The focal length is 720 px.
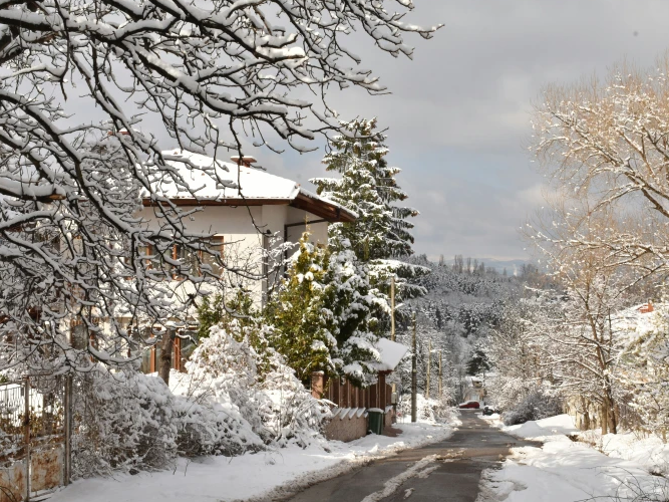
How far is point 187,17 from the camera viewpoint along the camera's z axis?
5609mm

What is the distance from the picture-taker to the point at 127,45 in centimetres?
587

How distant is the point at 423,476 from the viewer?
1372cm

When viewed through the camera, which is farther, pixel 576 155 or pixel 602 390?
pixel 602 390

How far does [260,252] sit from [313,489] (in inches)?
502

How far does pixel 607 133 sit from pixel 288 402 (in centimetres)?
1027

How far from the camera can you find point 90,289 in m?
6.49

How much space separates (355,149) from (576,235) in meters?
21.6

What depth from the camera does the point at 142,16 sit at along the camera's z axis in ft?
19.2

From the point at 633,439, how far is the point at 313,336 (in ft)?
31.6

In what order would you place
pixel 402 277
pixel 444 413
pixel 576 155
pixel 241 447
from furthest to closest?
pixel 444 413, pixel 402 277, pixel 576 155, pixel 241 447

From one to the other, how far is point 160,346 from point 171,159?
14.2m

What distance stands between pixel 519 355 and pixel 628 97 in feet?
165

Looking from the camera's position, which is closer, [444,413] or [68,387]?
[68,387]

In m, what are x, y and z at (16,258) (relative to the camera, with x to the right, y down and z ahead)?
(-2.83, 0.07, 6.51)

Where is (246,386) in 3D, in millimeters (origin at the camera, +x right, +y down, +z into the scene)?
(-2114, 3236, 17410)

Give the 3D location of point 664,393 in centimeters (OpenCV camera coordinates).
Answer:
(637, 274, 1379)

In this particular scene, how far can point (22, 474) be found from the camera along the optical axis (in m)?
9.62

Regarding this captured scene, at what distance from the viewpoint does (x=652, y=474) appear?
13607 mm

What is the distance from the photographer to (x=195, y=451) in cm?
1401

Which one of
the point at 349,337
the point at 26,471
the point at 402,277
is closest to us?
the point at 26,471

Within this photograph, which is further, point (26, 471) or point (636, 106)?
point (636, 106)

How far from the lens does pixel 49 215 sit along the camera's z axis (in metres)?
6.09
